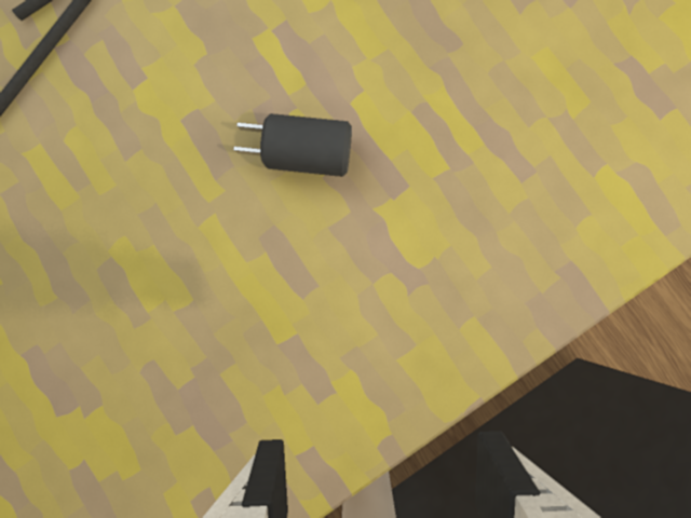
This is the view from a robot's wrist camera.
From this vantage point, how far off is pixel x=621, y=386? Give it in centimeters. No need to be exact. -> 82 centimetres.
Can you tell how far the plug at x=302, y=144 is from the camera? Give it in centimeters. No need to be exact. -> 21 centimetres.
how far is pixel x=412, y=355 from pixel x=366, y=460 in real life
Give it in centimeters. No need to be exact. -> 6 centimetres.
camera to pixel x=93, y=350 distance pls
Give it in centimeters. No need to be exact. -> 23 centimetres.
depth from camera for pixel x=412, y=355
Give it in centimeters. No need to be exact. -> 23 centimetres.
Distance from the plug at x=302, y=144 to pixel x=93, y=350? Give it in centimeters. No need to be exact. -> 16 centimetres.
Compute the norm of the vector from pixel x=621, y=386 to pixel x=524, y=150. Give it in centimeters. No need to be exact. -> 78 centimetres.
